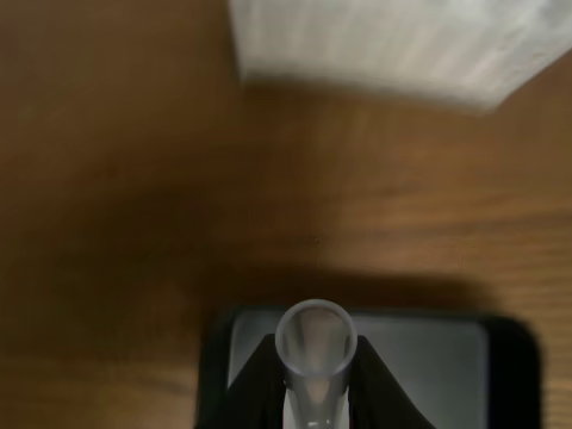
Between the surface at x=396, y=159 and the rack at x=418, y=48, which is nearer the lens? rack at x=418, y=48
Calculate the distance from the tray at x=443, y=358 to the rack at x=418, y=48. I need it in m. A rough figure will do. 0.19
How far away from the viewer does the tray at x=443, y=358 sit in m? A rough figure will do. 0.24
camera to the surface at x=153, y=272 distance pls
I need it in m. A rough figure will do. 0.24
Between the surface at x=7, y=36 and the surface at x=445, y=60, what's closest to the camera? surface at x=445, y=60
